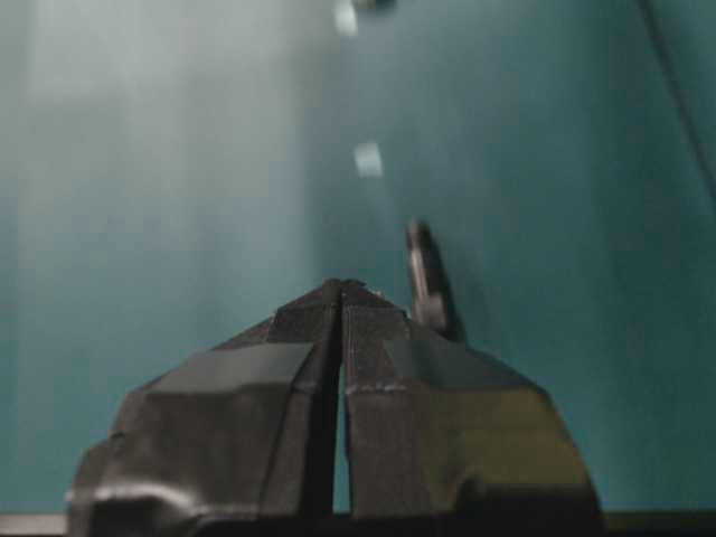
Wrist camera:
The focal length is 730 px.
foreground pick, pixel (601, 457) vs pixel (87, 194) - Pixel (601, 457)
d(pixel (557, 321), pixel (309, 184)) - 13.5 centimeters
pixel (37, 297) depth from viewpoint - 35.7 centimeters
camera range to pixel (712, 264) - 31.8 centimeters
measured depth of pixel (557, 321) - 31.9 centimeters
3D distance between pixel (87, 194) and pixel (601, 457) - 27.6 centimeters
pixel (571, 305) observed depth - 32.1 centimeters
